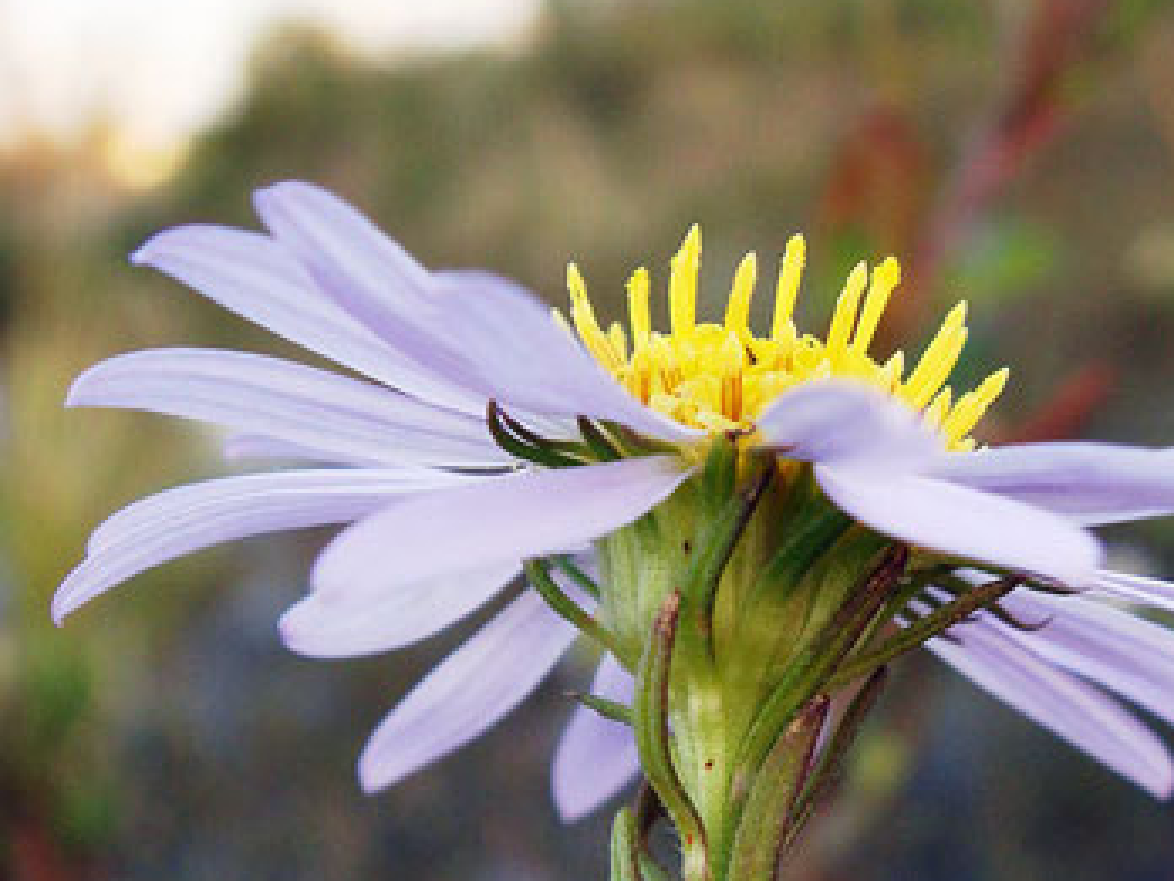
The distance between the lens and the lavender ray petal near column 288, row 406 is 2.9 inches.
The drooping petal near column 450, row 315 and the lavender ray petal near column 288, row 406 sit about 0.6 inches from each other.
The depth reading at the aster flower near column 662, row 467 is 2.7 inches.
